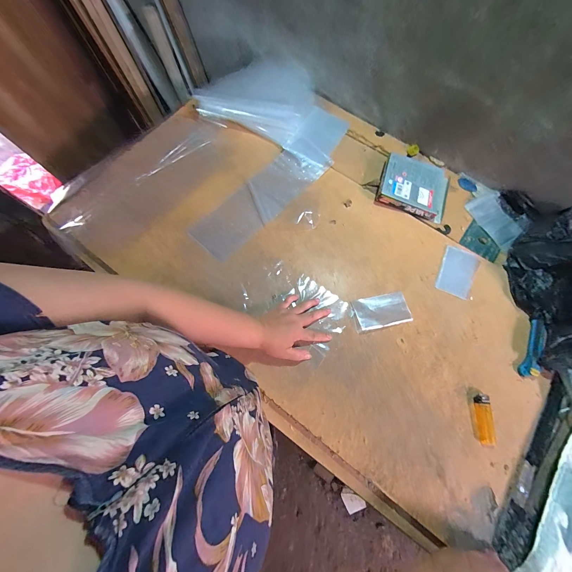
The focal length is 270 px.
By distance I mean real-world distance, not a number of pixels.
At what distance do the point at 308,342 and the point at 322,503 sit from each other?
99.4 centimetres

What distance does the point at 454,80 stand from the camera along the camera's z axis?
532 mm

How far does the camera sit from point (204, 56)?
3.357 ft

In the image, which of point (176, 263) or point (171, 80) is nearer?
point (176, 263)

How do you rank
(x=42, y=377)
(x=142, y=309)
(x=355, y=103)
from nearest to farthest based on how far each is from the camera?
(x=42, y=377) → (x=142, y=309) → (x=355, y=103)

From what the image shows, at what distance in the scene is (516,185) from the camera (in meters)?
0.590

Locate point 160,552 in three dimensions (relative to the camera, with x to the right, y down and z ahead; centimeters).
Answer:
(-7.5, 15.9, 15.8)

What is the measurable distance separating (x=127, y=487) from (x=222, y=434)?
71mm

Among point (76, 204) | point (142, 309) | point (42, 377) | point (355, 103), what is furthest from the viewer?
point (355, 103)

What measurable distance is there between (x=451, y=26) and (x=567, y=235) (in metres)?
0.459

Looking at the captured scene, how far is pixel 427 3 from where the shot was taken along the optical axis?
1.557ft

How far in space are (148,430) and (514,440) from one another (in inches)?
22.99

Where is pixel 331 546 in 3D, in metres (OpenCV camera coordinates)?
(0.181, 1.035, 1.052)

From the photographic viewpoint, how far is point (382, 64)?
604 mm

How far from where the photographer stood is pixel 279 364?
49.2cm

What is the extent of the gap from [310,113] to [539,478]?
0.898 m

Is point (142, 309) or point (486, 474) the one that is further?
point (486, 474)

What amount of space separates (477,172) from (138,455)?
80.2cm

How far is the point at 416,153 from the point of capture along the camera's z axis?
0.684 meters

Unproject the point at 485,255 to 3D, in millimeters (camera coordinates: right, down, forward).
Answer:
(450, -69, 598)

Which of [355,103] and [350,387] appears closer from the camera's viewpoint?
[350,387]

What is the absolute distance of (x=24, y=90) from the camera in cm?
93.8

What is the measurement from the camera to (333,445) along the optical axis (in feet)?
1.471
